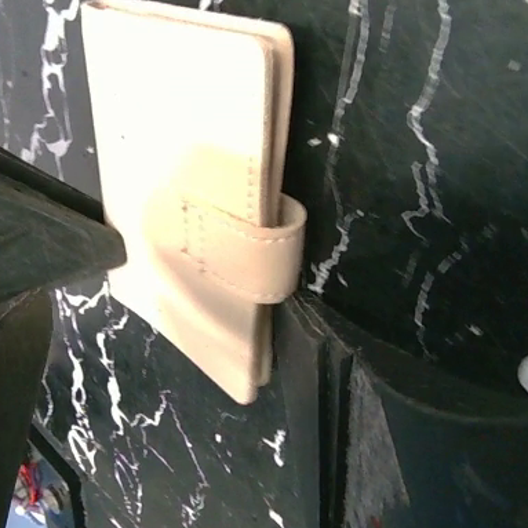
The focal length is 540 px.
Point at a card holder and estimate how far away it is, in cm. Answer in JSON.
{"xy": [189, 83], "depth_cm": 12.7}
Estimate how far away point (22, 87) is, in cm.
22.8
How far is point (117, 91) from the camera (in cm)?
14.9
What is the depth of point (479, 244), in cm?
11.0
